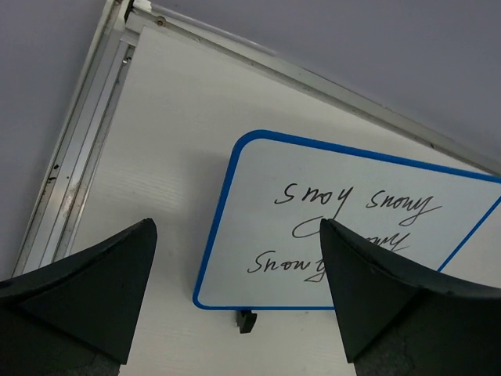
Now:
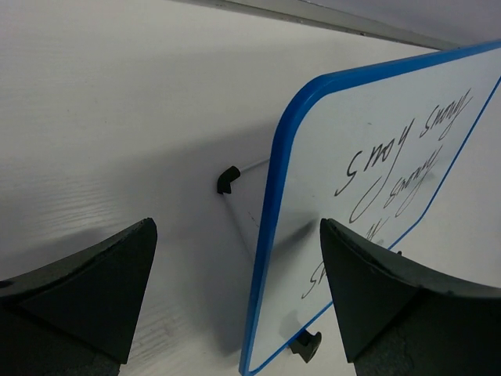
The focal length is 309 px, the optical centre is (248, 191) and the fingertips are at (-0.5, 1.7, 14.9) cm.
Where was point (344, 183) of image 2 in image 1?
[283, 199]
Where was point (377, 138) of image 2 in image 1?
[311, 182]
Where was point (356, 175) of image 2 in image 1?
[294, 199]
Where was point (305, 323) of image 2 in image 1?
[252, 305]
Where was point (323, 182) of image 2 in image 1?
[264, 187]
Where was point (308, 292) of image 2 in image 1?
[254, 270]
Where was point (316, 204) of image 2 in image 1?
[259, 201]
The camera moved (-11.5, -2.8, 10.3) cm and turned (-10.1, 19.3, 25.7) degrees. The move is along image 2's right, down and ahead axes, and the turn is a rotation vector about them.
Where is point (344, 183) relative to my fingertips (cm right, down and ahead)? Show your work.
Match in image 1: (283, 199)
Lens distortion: small
With the camera's turn undone = (283, 199) rotated by (10.1, -19.3, -25.7) degrees = (168, 152)
Shift in x = 168 − 344 = -176 px
Pixels from centre = 168 − 248 = -80 px
Depth = (focal length × move right − pixels from centre × move ahead) / shift = (309 × (-11.5) − (-80) × 10.3) / (-176) = (-3553.5 − (-824)) / (-176) = -2729.5 / (-176) = 15.5 cm
Right of the camera = (x − centre x) × depth / focal length = (344 − 248) × 15.5 / 309 = 4.8 cm
Down from the camera = (y − centre y) × depth / focal length = (183 − 191) × 15.5 / 309 = -0.4 cm
Offset = (right, down, depth) − fingertips = (4.8, -0.4, 15.5) − (-0.5, 1.7, 14.9) = (5.3, -2.1, 0.6) cm
Between the fingers? no
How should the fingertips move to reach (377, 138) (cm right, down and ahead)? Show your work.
Match in image 1: (311, 182)
Lens distortion: small
With the camera's turn undone = (311, 182) rotated by (10.1, -19.3, -25.7) degrees = (187, 124)
Shift in x = 187 − 377 = -190 px
Pixels from centre = 187 − 248 = -61 px
Depth = (focal length × move right − pixels from centre × move ahead) / shift = (309 × (-11.5) − (-61) × 10.3) / (-190) = (-3553.5 − (-628.3)) / (-190) = -2925.2 / (-190) = 15.4 cm
Right of the camera = (x − centre x) × depth / focal length = (377 − 248) × 15.4 / 309 = 6.4 cm
Down from the camera = (y − centre y) × depth / focal length = (138 − 191) × 15.4 / 309 = -2.6 cm
Offset = (right, down, depth) − fingertips = (6.4, -2.6, 15.4) − (-0.5, 1.7, 14.9) = (6.9, -4.3, 0.5) cm
Between the fingers? no
